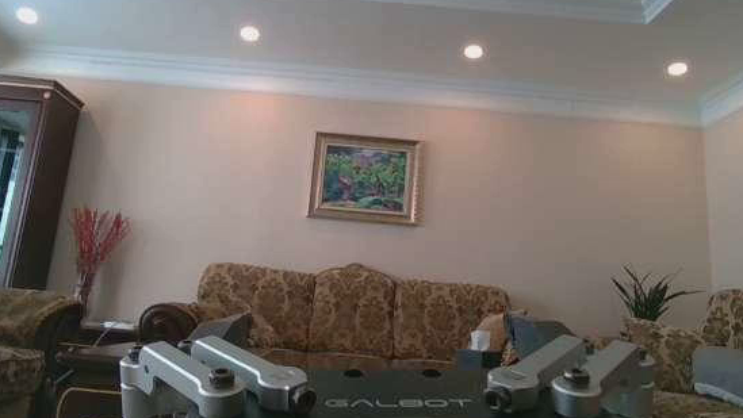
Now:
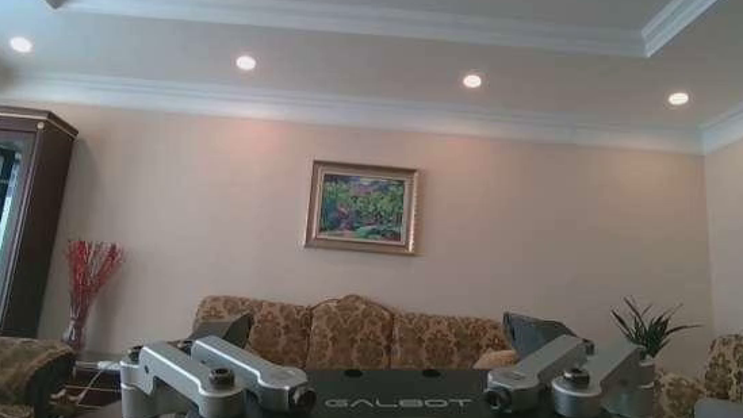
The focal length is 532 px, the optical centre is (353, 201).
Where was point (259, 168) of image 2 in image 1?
[262, 139]
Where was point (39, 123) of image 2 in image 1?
[45, 93]
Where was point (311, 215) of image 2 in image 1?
[314, 186]
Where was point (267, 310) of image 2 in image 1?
[270, 276]
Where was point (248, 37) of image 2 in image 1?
[253, 5]
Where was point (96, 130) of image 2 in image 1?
[101, 102]
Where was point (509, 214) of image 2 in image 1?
[510, 185]
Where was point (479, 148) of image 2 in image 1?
[481, 120]
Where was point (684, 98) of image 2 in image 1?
[682, 68]
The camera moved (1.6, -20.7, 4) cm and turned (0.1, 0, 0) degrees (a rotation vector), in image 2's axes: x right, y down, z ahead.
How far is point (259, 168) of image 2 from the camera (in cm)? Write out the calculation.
Match in image 1: (262, 139)
Lens distortion: small
Corrected for the turn = (262, 139) rotated by (-0.1, 0, 0) degrees = (262, 140)
Disparity in y = 140 - 168 = -28 px
Pixels from centre = 140 - 201 = -61 px
Depth = (focal length * move down - pixels from centre * move ahead) / disparity = (532 * (-20.7) - (-61) * 4) / (-28) = (-11012.4 - (-244)) / (-28) = -10768.4 / (-28) = 384.6 cm
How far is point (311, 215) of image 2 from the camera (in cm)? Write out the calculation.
Match in image 1: (314, 186)
Lens distortion: small
Corrected for the turn = (314, 186) rotated by (-0.1, 0, 0) degrees = (314, 187)
Disparity in y = 187 - 215 = -28 px
Pixels from centre = 187 - 201 = -14 px
Depth = (focal length * move down - pixels from centre * move ahead) / disparity = (532 * (-20.7) - (-14) * 4) / (-28) = (-11012.4 - (-56)) / (-28) = -10956.4 / (-28) = 391.3 cm
